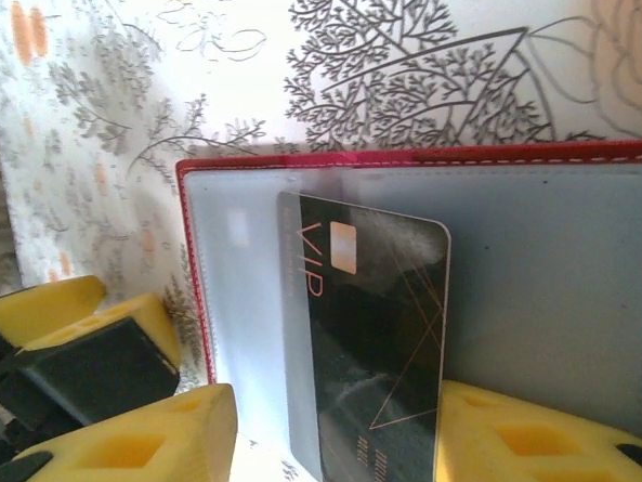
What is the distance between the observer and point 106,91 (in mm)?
203

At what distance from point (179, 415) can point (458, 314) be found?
57 millimetres

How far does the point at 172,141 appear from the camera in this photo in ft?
0.55

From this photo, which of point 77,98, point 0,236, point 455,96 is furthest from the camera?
point 0,236

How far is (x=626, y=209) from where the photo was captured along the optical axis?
64 mm

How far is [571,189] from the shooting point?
0.225 feet

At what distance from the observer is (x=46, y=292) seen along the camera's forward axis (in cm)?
24.4

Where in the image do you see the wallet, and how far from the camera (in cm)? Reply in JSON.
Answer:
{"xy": [561, 262], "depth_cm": 7.1}

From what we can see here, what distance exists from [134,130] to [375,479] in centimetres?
16.9

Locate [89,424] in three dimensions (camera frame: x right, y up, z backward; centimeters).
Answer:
(-8.3, -6.6, -15.1)

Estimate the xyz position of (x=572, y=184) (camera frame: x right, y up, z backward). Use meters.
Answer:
(0.041, 0.009, -0.068)

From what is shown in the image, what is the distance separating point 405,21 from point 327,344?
0.260ft

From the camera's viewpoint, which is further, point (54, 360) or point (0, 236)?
point (0, 236)

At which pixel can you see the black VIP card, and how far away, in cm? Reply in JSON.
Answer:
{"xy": [377, 327], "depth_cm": 9.5}

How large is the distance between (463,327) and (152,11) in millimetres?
157

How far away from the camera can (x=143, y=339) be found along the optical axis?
16.8 centimetres

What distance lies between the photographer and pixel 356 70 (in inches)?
3.90

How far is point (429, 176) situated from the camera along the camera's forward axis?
3.40 inches

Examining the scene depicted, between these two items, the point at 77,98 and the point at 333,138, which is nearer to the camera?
the point at 333,138
